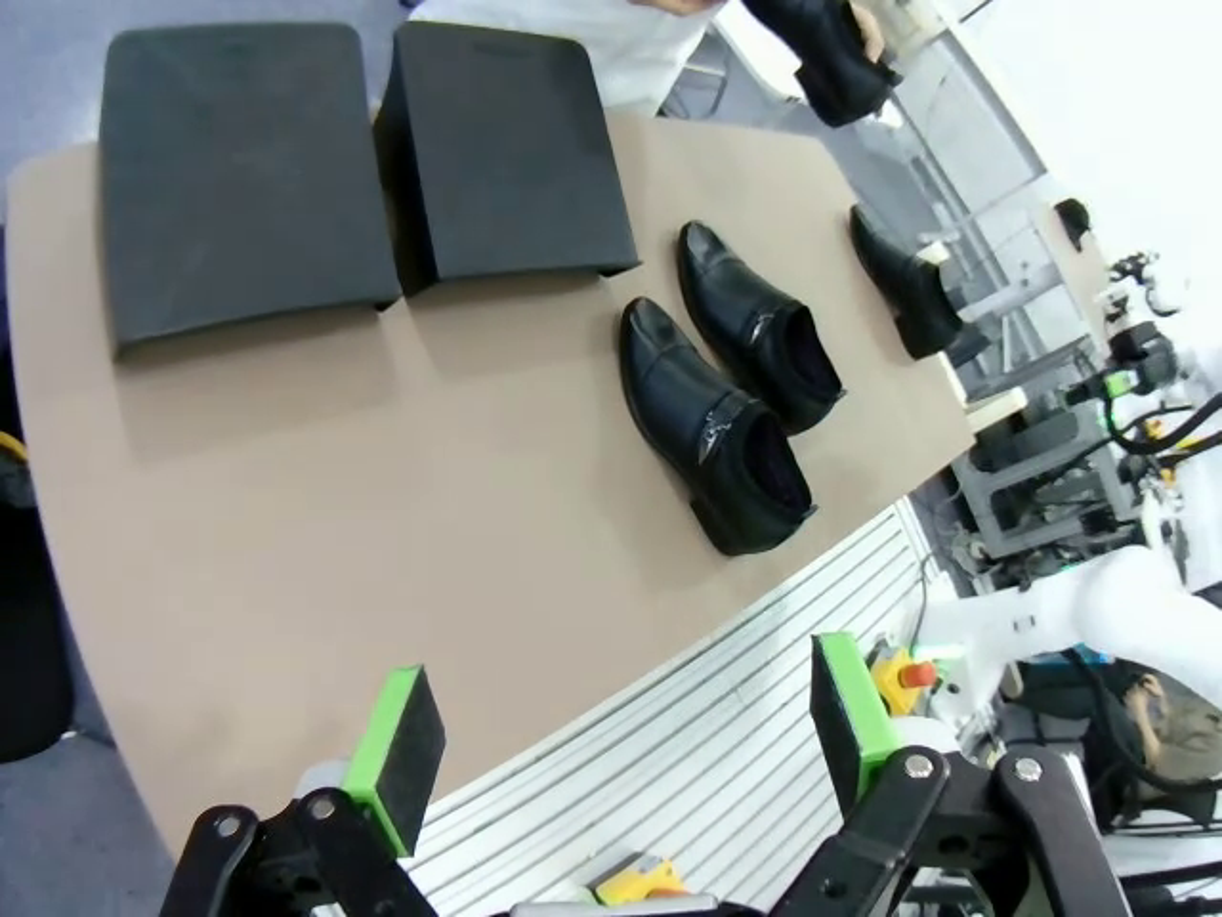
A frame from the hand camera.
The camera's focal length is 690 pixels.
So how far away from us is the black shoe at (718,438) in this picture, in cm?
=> 60.7cm
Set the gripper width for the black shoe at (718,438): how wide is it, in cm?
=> 9.8cm
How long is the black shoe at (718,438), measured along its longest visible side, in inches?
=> 10.5in
